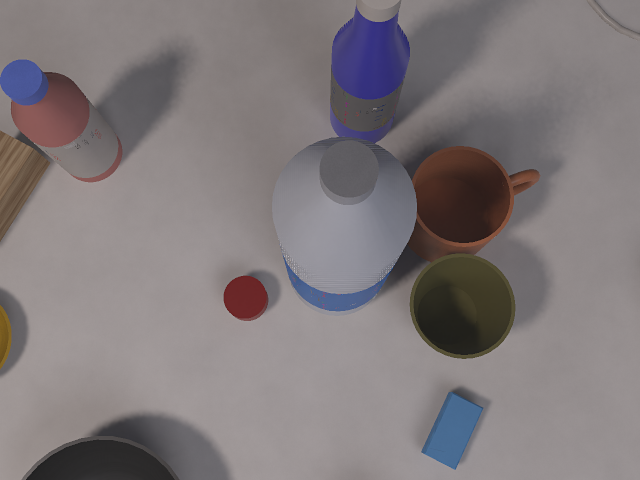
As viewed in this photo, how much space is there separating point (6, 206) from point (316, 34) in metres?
0.327

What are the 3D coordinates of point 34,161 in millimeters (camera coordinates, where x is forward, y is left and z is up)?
(679, 255, 70)

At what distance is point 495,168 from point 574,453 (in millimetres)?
256

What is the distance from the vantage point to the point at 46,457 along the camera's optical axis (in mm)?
603

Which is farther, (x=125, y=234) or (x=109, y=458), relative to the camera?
(x=125, y=234)

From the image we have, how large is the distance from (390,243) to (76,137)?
296 millimetres

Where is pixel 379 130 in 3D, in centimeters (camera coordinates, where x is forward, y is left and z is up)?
(68.1, -5.3, 9.8)

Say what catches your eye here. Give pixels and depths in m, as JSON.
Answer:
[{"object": "bottle", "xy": [61, 121], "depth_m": 0.579}, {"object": "cup", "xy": [462, 306], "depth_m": 0.678}]

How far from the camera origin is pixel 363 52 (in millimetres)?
547

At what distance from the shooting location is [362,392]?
668 millimetres

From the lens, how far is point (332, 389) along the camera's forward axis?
668mm

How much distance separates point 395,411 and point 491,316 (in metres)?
0.118

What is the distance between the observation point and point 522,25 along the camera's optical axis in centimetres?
73.5

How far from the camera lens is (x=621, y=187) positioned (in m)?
0.704

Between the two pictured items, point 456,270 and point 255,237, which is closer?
point 456,270

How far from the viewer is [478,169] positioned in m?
0.653

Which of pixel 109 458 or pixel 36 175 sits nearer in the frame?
pixel 109 458

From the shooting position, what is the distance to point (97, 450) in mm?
630
